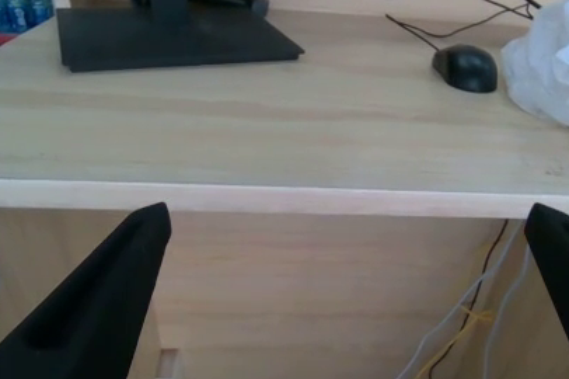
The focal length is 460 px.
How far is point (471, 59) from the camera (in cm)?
44.6
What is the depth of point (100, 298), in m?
0.09
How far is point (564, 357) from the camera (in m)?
0.78
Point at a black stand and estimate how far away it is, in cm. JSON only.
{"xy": [171, 38], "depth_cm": 45.4}
